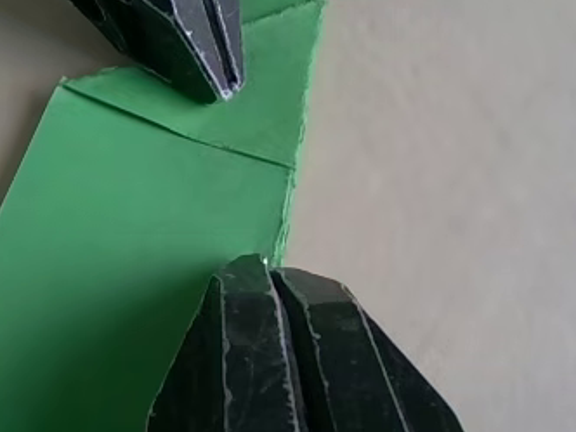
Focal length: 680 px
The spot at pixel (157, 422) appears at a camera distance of 0.068 metres.
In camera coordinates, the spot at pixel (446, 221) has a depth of 0.129 metres.
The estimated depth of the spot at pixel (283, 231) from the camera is 0.116 metres.
